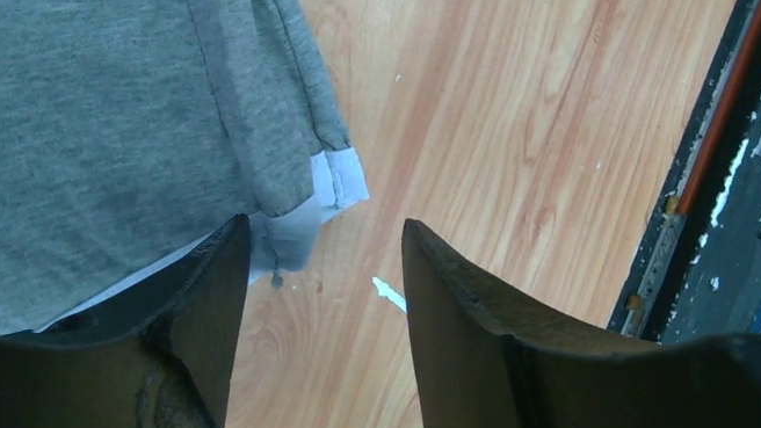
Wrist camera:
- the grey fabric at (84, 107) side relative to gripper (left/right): Left.
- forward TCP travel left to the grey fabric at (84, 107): 17 millimeters.
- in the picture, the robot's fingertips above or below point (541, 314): Above.
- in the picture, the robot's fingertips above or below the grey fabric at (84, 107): Below.
